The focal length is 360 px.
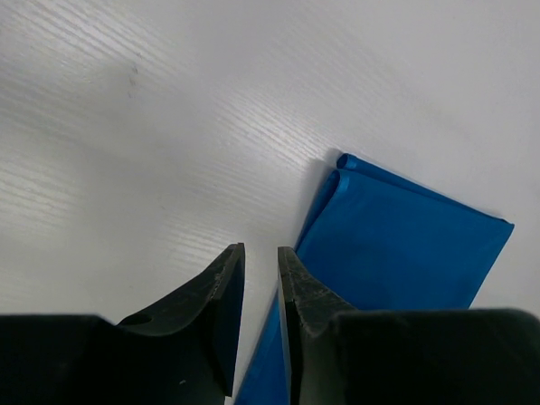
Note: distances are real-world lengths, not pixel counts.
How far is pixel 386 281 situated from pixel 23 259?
0.956 ft

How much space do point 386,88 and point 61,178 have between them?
238mm

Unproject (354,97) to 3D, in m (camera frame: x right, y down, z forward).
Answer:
(0.064, -0.080, 0.270)

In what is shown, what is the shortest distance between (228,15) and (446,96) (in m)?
0.197

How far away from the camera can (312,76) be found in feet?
0.828

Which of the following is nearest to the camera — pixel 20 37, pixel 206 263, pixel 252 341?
pixel 20 37

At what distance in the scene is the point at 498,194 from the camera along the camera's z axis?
368mm

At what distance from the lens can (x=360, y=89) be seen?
0.270 meters

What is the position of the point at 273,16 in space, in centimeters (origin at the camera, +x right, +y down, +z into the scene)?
(0.2, -11.9, 23.0)

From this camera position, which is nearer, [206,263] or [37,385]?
[37,385]

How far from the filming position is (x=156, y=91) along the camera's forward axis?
218mm

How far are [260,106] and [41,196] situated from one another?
0.148 m

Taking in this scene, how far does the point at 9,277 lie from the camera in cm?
21.7

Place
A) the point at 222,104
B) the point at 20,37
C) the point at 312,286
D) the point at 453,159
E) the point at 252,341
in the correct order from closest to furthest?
the point at 312,286, the point at 20,37, the point at 222,104, the point at 252,341, the point at 453,159

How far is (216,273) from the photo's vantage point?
0.106m

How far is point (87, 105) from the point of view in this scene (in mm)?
206

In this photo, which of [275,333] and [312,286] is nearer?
[312,286]

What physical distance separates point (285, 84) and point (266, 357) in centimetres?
22.8

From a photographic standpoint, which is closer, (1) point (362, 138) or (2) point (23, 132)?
(2) point (23, 132)

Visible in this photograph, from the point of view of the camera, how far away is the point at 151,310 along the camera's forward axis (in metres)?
0.080

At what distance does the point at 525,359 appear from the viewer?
3.0 centimetres

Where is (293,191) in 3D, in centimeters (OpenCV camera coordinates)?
(1.8, -0.8, 27.5)

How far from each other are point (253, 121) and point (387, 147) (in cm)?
12.1
